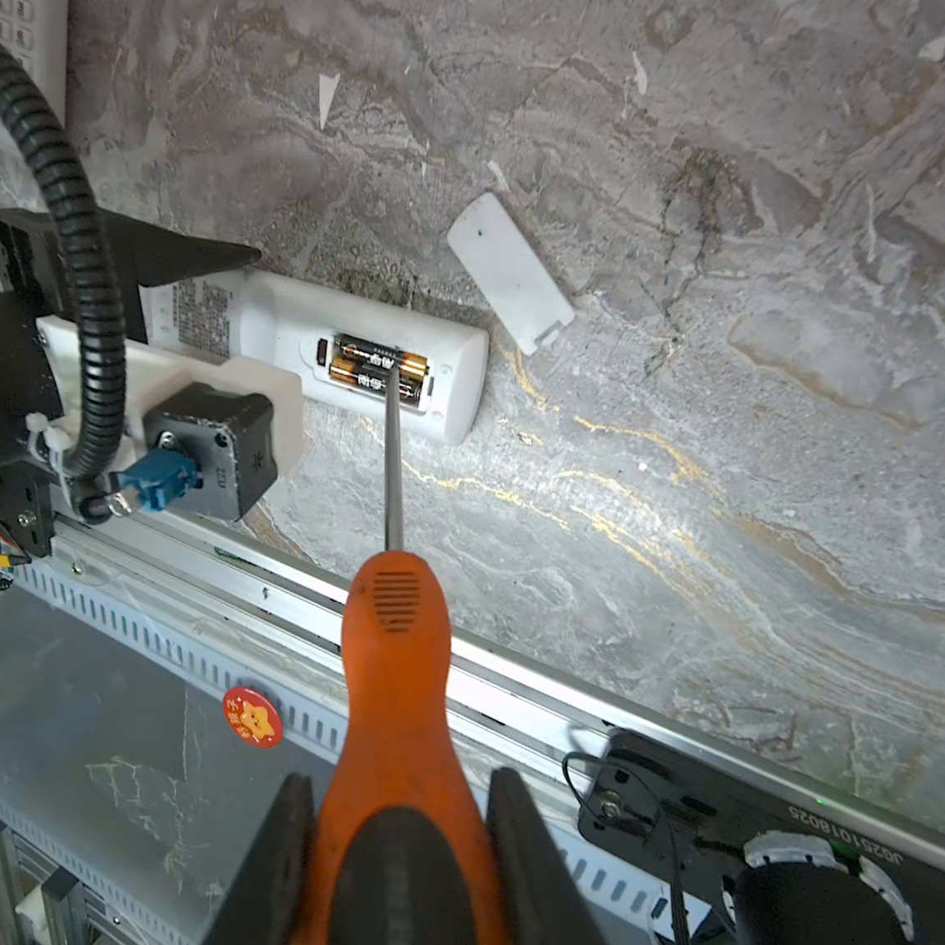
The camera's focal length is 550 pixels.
Vertical direction of the screwdriver at (394, 652) from the cover plate at (511, 269) in the frame: down
The depth of the screwdriver at (394, 652) relative to the cover plate at (511, 269), from the camera's perspective: closer.
